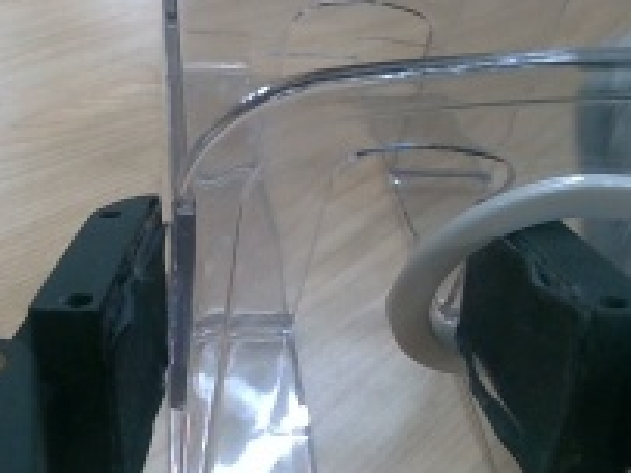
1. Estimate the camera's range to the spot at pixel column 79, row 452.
78 mm
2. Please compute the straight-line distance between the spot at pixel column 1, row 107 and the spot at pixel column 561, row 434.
275 mm
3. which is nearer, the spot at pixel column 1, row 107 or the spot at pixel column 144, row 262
the spot at pixel column 144, row 262
